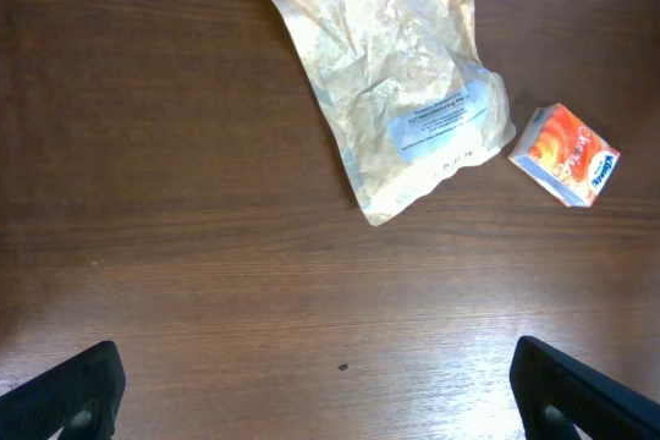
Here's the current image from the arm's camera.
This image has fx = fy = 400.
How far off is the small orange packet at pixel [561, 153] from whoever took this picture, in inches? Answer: 12.1 inches
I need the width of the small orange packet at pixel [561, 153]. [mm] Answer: 76 millimeters
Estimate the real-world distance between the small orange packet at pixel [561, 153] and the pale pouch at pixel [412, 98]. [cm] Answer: 13.0 centimeters
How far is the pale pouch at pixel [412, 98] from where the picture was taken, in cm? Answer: 28.4 centimeters
